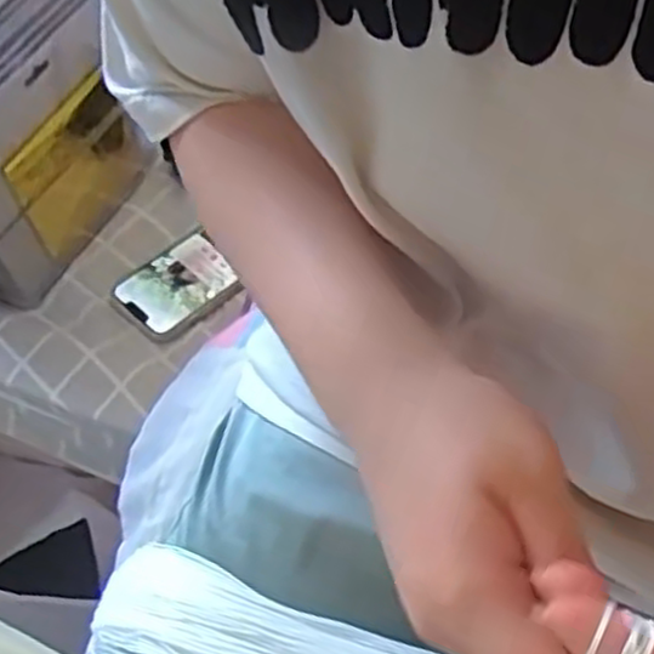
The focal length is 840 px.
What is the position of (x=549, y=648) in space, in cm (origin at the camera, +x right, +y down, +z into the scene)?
(6.1, 8.9, 21.8)

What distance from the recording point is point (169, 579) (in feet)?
1.268

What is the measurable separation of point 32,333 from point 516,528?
54.2cm

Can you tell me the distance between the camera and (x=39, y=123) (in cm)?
68.4

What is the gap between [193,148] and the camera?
40.7 centimetres

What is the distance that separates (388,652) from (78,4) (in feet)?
1.775

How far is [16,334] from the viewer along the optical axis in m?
0.696

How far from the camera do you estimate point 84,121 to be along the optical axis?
2.387ft

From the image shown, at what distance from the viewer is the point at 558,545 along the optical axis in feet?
0.752

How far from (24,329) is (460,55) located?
536 millimetres

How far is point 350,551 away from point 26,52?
0.460 meters

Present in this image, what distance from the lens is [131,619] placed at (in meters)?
0.390

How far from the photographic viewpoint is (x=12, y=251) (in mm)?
700

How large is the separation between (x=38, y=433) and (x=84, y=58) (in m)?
0.298

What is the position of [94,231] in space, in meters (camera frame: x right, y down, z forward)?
(-0.194, -0.078, 0.782)

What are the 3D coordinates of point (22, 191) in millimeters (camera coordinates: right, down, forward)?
(-220, -97, 690)

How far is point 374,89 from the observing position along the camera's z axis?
10.80 inches
